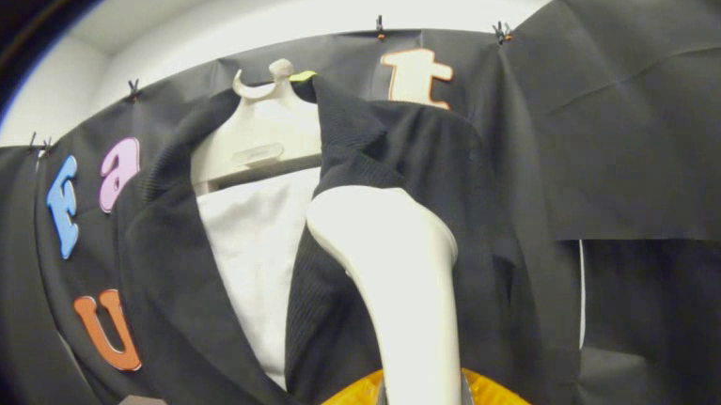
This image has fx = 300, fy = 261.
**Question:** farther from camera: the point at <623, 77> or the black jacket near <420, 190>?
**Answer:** the point at <623, 77>

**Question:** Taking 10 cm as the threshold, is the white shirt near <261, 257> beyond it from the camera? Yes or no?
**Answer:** yes

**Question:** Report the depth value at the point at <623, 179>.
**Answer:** 42.7 cm

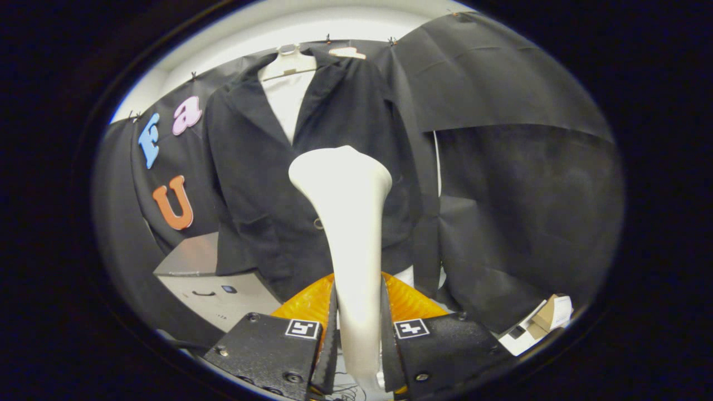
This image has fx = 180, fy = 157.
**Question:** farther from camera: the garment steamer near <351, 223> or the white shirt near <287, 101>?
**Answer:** the white shirt

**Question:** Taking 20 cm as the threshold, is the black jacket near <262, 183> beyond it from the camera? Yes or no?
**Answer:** yes

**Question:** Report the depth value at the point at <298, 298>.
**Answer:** 9.1 cm

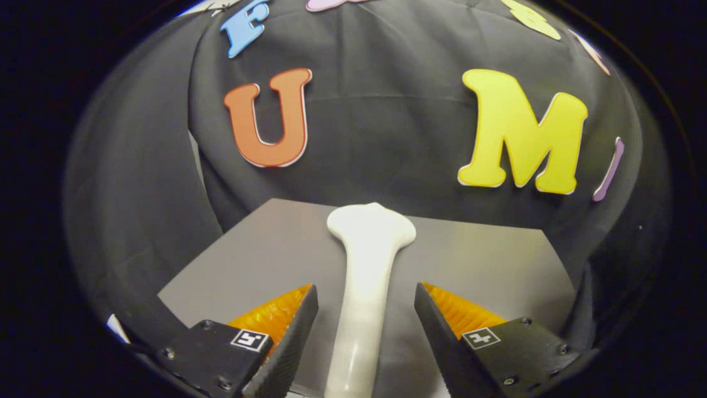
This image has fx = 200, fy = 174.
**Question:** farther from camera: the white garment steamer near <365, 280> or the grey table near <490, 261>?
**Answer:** the grey table

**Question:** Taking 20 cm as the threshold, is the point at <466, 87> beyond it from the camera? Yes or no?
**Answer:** yes

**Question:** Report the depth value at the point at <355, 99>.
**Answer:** 42.0 cm

